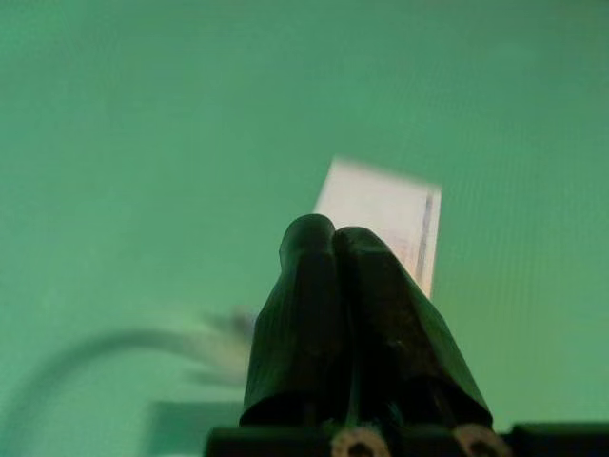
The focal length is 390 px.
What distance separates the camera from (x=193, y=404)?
112mm

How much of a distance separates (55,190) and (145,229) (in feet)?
0.140

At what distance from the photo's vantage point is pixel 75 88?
0.626ft

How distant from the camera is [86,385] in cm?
11.4

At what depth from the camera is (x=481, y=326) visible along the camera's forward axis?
137 mm

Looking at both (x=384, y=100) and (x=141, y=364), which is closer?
(x=141, y=364)

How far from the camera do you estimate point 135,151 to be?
0.170 meters

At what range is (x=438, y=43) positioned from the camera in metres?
0.248

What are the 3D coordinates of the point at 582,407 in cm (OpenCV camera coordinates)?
(9.0, 5.9, 12.4)

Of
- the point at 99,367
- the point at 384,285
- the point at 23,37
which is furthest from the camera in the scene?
the point at 23,37

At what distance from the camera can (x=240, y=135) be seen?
0.595 feet

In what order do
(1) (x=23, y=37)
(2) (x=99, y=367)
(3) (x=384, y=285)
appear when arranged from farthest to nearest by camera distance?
1. (1) (x=23, y=37)
2. (2) (x=99, y=367)
3. (3) (x=384, y=285)

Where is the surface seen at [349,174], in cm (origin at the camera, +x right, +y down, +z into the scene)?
(2.0, -2.2, 17.2)

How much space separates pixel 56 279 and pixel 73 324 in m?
0.019

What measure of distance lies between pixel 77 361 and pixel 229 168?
0.091 m

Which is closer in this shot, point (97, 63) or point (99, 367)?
point (99, 367)

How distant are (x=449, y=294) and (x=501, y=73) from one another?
0.163 metres

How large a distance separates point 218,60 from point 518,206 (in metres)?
0.171

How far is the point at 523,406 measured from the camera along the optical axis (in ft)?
0.404

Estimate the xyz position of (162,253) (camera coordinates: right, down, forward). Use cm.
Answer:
(-5.2, 1.1, 14.2)

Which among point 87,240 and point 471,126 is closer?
point 87,240

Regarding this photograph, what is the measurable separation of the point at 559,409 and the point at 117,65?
24.5cm

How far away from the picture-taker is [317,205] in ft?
0.526
